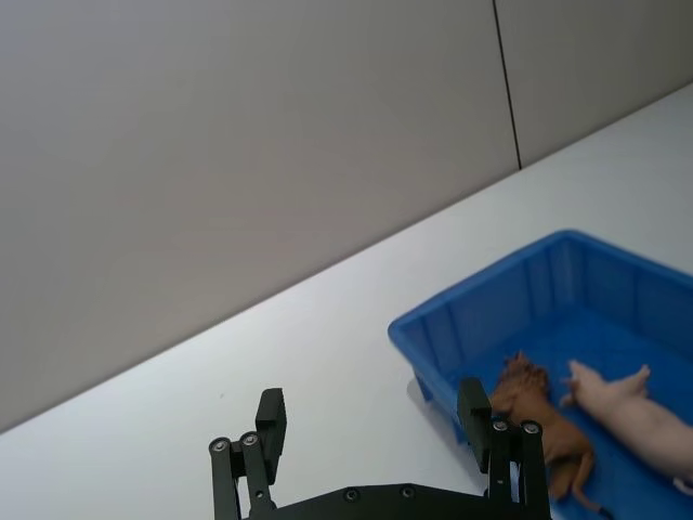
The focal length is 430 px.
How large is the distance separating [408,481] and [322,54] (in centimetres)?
43.8

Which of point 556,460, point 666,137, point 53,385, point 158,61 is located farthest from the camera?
point 666,137

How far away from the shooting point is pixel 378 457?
31.3cm

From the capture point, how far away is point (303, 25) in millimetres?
471

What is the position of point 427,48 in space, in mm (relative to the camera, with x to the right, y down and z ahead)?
(98, -256, 529)

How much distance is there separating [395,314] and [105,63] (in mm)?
385

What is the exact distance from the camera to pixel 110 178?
1.485ft

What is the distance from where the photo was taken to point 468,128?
0.588 metres

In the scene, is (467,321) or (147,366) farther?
(147,366)

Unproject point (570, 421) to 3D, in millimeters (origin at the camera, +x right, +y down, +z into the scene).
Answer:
(138, 105, 264)

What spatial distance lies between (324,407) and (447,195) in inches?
14.42

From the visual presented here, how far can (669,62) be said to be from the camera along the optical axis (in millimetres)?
670

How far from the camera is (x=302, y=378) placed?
410mm

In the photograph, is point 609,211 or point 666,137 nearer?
point 609,211

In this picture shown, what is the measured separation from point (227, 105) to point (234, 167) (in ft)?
0.224

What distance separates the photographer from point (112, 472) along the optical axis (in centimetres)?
38.4

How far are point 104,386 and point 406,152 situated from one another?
472mm

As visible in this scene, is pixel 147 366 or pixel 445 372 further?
pixel 147 366

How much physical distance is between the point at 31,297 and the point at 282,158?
0.316 metres

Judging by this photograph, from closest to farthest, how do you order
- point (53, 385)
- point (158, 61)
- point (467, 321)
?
point (467, 321) → point (158, 61) → point (53, 385)

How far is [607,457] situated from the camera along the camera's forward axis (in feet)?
0.840

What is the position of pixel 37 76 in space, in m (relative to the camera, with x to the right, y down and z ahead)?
(-0.296, -0.169, 0.402)

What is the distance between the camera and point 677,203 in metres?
0.447
